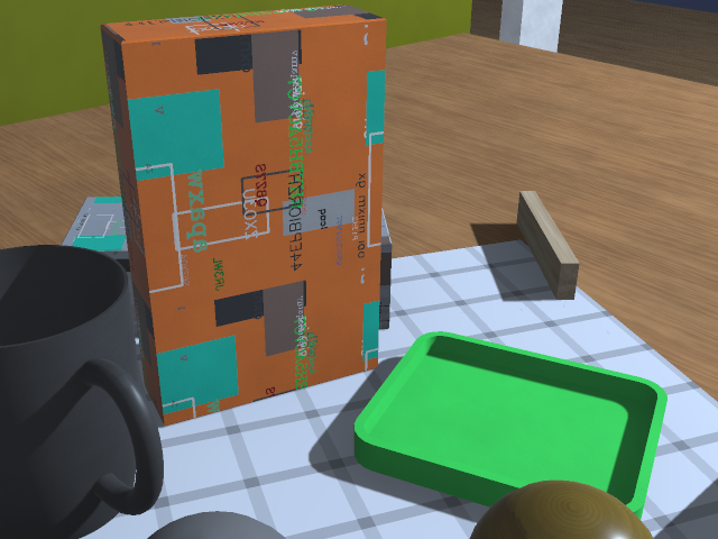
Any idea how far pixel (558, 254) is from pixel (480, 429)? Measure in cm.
about 16.2cm
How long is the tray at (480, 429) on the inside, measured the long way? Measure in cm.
about 11.9cm
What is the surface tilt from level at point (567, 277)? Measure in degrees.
about 90°
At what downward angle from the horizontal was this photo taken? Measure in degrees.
about 27°
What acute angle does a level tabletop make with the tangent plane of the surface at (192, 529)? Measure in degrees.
about 15°
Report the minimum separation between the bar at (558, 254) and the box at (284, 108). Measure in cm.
about 13.4cm
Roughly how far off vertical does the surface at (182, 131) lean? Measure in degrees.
about 0°
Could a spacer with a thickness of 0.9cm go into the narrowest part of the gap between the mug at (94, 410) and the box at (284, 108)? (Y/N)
Y
